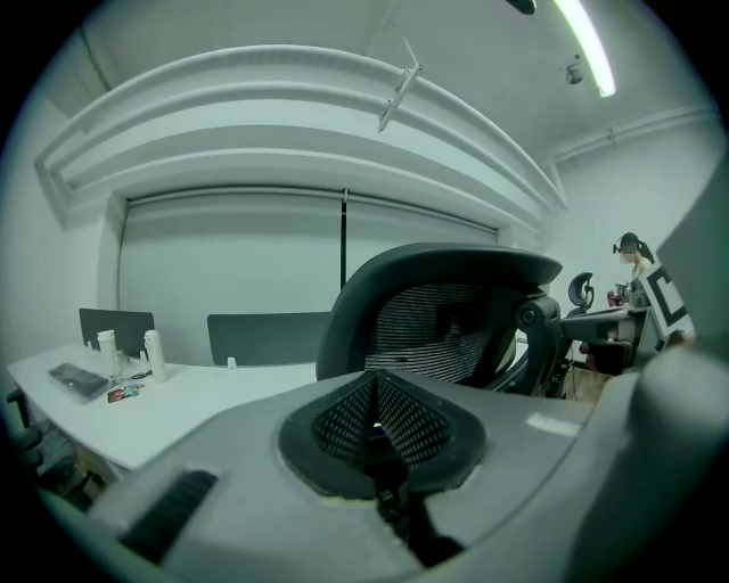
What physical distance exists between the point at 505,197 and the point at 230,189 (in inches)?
87.15

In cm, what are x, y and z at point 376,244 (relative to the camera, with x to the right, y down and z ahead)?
(6.7, -31.8, 115.2)

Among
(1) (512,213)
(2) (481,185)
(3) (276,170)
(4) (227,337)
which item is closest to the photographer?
(4) (227,337)

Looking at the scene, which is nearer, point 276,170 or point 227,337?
point 227,337

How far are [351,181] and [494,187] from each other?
1.291 meters

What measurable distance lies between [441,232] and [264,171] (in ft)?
4.427

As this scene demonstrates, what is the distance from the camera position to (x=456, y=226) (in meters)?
1.408

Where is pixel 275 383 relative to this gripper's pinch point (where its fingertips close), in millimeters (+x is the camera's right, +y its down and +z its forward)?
(-363, 307, 464)

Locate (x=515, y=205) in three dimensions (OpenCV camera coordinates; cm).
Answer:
(154.5, -88.6, 134.7)

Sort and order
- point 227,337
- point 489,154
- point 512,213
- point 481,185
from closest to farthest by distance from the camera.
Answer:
point 227,337, point 489,154, point 481,185, point 512,213

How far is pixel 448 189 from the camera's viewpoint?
1.144m

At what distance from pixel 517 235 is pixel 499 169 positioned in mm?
828

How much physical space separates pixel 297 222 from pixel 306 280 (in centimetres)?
36.6

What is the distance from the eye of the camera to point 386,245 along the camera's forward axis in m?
1.177

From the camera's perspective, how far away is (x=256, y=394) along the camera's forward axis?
49.6 centimetres

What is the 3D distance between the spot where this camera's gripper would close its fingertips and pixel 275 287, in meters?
0.996

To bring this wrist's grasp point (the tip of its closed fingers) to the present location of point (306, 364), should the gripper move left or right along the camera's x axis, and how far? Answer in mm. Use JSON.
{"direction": "left", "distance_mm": 278}

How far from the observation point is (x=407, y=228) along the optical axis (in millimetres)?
1233

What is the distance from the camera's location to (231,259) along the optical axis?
2.776 ft

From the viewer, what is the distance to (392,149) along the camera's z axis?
2.873 feet

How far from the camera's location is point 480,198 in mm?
1306

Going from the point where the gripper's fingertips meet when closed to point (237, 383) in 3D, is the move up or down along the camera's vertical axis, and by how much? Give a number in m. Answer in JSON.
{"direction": "down", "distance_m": 0.309}

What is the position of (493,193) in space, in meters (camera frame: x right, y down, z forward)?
(1.138, -0.877, 1.212)

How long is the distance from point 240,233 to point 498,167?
199.1 cm

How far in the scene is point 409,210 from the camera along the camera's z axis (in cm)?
122.4

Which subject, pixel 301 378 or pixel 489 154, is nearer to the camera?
pixel 301 378
